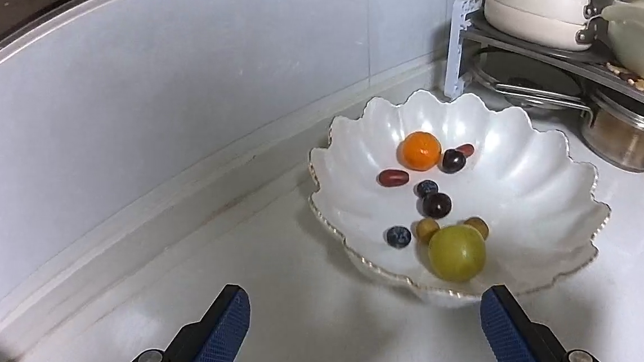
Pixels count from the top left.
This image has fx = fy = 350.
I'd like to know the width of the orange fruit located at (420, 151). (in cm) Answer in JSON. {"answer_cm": 4.6}
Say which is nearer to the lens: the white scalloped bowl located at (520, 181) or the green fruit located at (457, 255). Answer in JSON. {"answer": "green fruit"}
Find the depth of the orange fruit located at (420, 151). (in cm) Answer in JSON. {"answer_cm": 37.1}
